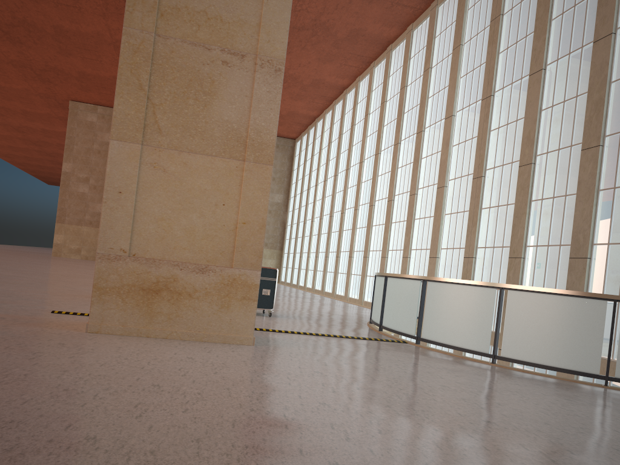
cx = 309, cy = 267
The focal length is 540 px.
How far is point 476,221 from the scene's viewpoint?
23.0 m

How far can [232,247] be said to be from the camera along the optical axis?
33.8 ft

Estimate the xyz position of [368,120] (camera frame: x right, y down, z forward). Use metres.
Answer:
(4.25, -10.73, 38.98)

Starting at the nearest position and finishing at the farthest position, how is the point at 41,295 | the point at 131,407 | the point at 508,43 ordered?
the point at 131,407
the point at 41,295
the point at 508,43

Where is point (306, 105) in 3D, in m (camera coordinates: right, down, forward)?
(-0.32, -15.53, 51.19)

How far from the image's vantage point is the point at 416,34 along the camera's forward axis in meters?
32.1

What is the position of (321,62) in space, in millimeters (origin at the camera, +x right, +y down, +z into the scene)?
(889, -15478, 40342)

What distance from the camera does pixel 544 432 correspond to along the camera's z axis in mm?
6244

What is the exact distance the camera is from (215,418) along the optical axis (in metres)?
5.32

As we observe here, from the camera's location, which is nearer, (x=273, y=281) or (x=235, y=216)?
(x=235, y=216)

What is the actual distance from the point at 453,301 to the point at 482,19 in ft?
58.5

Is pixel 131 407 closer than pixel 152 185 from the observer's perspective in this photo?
Yes

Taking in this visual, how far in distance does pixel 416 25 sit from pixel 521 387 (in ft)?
93.3

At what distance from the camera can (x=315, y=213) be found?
51.7 m

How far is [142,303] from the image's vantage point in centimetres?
991

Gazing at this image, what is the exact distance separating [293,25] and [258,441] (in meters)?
34.7

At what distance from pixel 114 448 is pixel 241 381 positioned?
9.82 feet

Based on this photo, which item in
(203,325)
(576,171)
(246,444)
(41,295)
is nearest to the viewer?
(246,444)

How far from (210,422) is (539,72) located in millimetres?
19562

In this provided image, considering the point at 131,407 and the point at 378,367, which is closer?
the point at 131,407

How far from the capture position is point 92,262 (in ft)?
175

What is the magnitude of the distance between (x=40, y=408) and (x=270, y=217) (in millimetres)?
60436

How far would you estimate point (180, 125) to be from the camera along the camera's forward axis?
32.9 ft
